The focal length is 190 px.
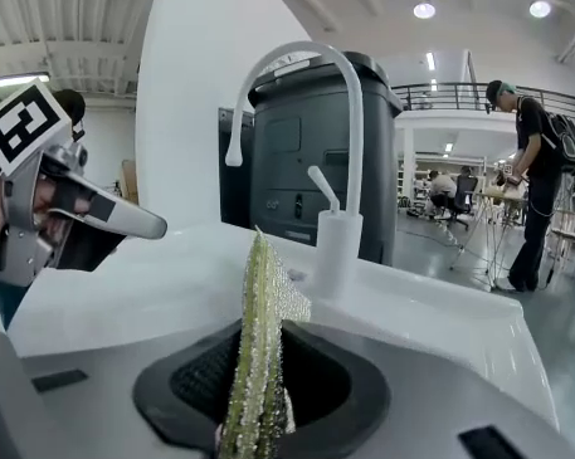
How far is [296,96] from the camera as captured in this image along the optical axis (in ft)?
1.88

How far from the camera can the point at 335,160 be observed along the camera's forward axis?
55.2 cm

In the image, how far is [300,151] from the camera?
606 mm

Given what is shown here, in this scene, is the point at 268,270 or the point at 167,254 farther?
the point at 167,254

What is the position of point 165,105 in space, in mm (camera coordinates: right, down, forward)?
(-342, -360, 416)

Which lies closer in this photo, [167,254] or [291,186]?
[167,254]

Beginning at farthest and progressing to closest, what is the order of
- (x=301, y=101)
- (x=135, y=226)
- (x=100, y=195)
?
(x=301, y=101) → (x=135, y=226) → (x=100, y=195)

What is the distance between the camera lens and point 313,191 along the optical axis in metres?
0.61

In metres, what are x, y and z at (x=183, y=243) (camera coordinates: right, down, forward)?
(-0.277, 0.037, 0.457)

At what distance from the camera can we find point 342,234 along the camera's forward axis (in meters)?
0.22

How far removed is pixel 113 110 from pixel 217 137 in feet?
12.76

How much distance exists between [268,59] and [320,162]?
1.234 ft

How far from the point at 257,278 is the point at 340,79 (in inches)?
25.79

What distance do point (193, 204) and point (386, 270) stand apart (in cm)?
55.0

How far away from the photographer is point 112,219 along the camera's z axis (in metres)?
0.12

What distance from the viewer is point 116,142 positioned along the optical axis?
8.102 ft

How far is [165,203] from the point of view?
1.577 ft

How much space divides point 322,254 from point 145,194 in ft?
1.69

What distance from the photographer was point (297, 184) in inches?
24.97

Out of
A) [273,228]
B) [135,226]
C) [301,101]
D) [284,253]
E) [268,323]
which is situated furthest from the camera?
[273,228]

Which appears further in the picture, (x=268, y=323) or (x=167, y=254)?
(x=167, y=254)

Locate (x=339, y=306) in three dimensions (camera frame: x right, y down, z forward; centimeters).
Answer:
(6.7, 9.7, 22.9)

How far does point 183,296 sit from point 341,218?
319mm
